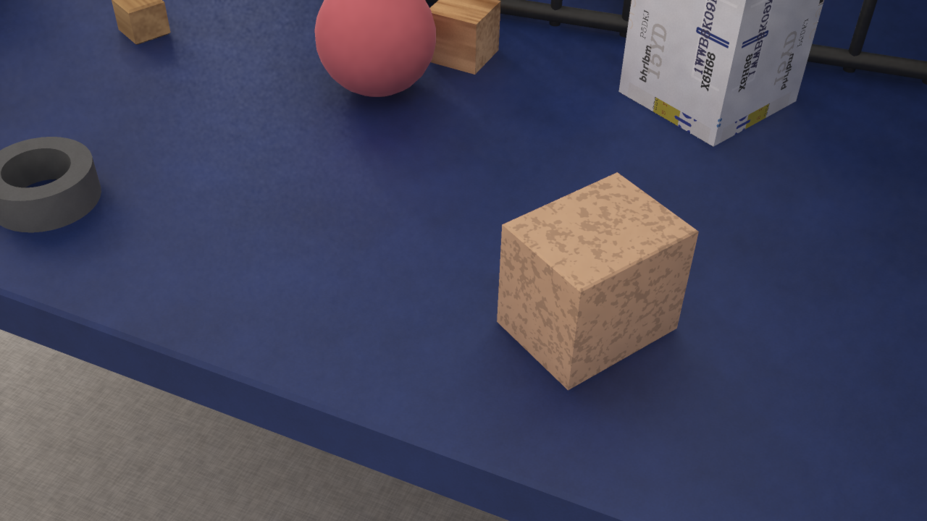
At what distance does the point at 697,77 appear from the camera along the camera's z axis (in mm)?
517

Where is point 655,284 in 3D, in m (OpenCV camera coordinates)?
(0.076, 0.009, 0.394)

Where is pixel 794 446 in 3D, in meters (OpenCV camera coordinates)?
(0.127, 0.072, 0.381)

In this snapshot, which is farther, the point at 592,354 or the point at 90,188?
the point at 90,188

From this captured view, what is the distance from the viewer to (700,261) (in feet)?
1.51

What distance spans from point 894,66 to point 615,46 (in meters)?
0.16

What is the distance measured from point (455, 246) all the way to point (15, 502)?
3.567 ft

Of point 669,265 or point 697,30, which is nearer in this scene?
point 669,265

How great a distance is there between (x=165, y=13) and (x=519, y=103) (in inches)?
8.88

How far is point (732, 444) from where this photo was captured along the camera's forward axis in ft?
1.25

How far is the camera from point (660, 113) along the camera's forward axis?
0.55 metres

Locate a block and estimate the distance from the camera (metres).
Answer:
(466, 33), 0.568 metres

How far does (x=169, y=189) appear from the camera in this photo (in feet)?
1.63

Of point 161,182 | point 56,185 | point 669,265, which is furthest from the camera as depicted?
point 161,182

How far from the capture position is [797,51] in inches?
20.99

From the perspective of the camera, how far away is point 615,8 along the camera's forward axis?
0.65m

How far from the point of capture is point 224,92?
564 millimetres

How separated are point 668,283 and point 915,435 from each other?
0.11 m
